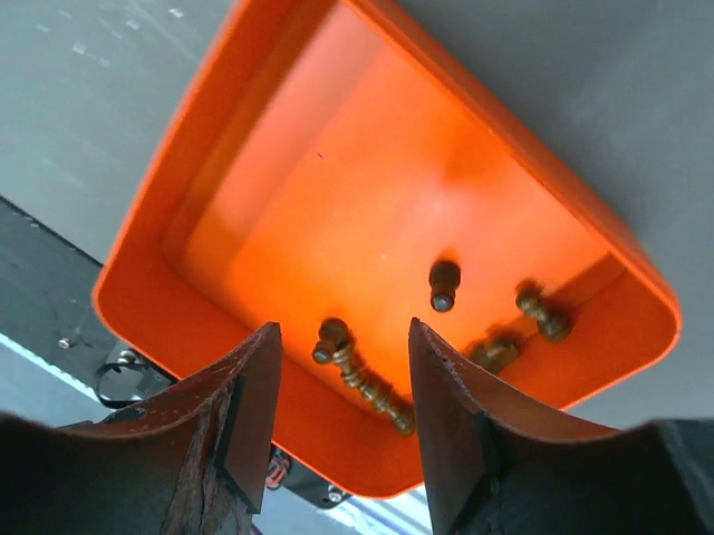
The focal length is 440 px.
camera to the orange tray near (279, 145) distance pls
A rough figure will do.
~204 mm
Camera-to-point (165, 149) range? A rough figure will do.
~153 mm
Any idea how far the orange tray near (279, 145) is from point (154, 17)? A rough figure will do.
~75 mm
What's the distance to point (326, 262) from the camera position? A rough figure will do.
~231 mm
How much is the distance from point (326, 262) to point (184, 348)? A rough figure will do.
~88 mm
